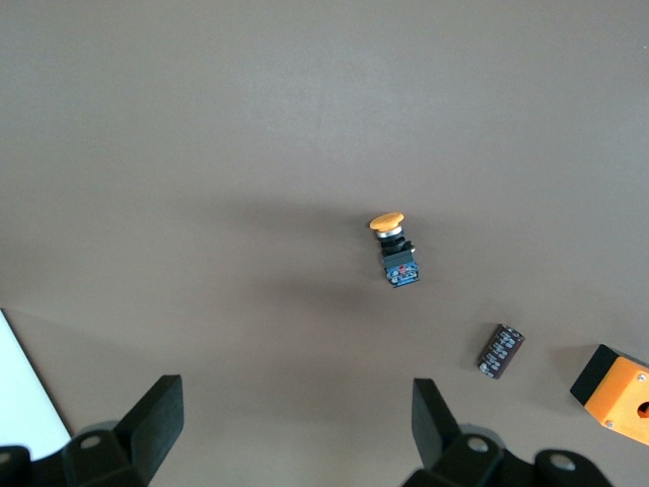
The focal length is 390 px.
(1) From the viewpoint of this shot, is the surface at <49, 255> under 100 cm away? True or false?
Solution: True
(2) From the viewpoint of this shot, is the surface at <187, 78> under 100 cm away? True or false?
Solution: True
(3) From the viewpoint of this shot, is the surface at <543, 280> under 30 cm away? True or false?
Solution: False
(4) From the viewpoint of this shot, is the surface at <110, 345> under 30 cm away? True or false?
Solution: False
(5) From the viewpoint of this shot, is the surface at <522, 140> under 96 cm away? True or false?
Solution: True
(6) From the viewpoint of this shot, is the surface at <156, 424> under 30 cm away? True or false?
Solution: True
